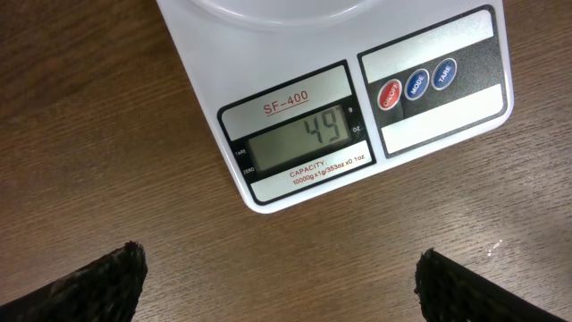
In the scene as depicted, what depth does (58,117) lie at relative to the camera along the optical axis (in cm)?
16.5

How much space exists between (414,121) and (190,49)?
118 millimetres

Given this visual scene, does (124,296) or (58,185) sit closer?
(124,296)

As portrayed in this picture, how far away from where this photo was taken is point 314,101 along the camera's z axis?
0.478ft

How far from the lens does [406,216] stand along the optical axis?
0.18m

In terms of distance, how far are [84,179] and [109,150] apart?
2.4cm

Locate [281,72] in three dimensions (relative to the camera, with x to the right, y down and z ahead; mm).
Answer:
(-3, -43, 141)

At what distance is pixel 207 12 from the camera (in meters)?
0.13

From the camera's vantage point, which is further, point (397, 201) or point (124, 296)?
point (397, 201)

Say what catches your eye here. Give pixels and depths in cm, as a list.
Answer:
- scale (358, 116): 14.9 cm

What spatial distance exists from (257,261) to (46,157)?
0.457ft

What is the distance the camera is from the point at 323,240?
7.06 inches

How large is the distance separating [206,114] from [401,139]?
102 mm

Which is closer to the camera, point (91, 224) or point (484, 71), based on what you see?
point (484, 71)

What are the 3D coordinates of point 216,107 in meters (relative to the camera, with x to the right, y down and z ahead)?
(-0.035, -0.027, 0.143)

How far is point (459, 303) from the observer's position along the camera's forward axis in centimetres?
7.6

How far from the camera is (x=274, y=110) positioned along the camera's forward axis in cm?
14.6

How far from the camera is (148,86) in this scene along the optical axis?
0.535 feet
